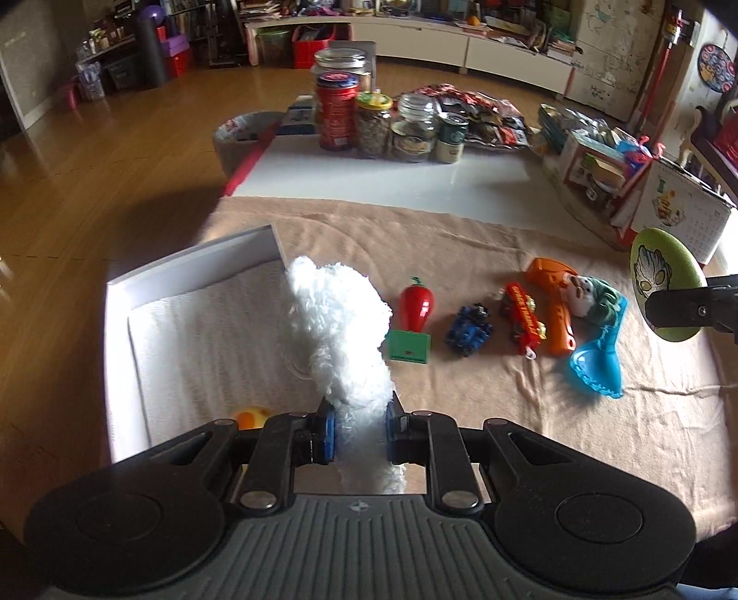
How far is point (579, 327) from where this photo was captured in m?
0.423

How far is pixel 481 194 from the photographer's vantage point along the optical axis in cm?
57.5

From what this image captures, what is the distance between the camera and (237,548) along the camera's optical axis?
0.151 feet

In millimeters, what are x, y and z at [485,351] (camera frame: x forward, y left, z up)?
(403, -153, -37)

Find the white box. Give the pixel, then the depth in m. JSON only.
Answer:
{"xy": [194, 272], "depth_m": 0.349}

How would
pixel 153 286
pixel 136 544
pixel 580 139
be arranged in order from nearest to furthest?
pixel 136 544 → pixel 153 286 → pixel 580 139

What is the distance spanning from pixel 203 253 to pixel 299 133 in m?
0.486

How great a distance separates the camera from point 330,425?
0.110 m

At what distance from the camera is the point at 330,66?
548mm

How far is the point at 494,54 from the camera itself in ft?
5.104

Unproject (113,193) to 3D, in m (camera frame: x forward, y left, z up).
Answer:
(1.064, 1.009, 0.517)

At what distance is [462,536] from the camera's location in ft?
0.163

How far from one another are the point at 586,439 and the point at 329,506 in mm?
413

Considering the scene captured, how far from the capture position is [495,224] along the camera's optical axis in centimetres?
52.8

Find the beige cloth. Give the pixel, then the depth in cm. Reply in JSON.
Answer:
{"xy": [461, 240], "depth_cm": 49.8}

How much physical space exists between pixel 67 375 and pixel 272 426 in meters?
0.958

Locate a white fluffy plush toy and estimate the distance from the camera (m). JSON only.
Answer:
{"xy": [339, 323], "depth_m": 0.135}

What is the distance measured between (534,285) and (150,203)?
1199 mm

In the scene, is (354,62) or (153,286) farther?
(354,62)

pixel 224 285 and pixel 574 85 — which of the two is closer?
pixel 224 285
